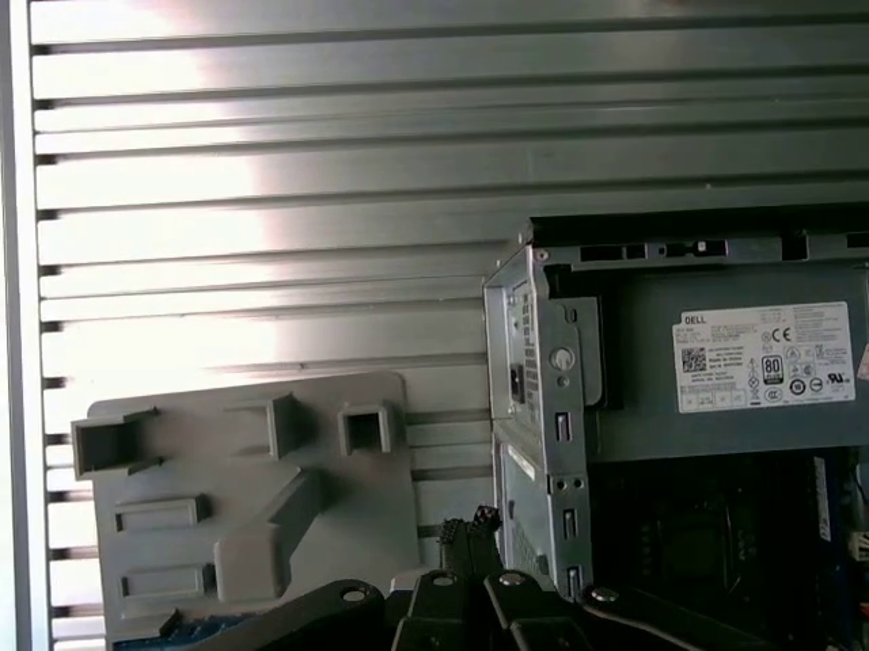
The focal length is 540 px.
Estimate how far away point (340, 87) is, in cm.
38.7
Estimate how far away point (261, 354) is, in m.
0.379
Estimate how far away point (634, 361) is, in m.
0.225
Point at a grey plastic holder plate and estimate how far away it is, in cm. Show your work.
Location: (222, 484)
Endpoints: (98, 523), (411, 478)
Apparent span = sqrt((411 - 98)^2 + (523 - 478)^2) = 316 px
True span ≈ 21.7 cm
Distance = focal length * true span / apparent span = 540 * 21.7 / 316 = 37.1 cm
